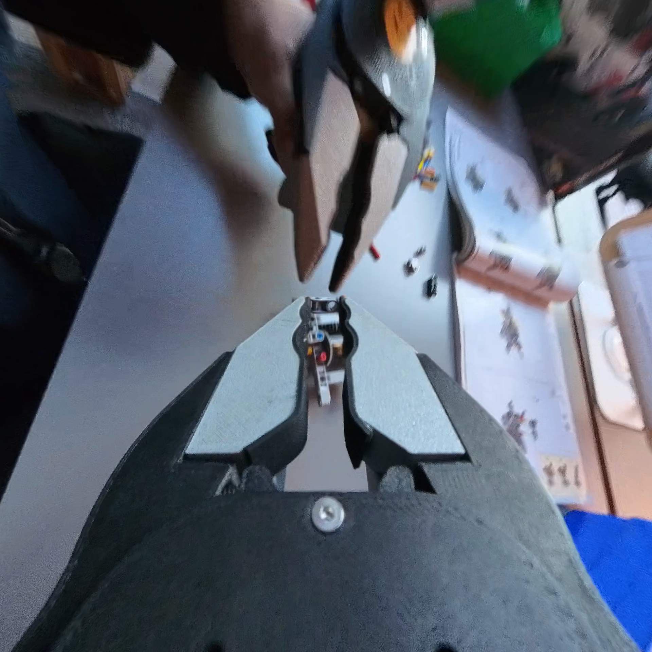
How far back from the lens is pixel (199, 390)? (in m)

0.08 metres.

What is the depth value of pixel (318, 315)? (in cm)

23 centimetres.

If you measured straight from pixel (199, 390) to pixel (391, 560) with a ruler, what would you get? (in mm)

62 millimetres.

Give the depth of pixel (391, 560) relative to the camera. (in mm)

44 millimetres.

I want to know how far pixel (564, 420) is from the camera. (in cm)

35 centimetres.

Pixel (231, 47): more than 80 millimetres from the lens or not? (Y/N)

Y.

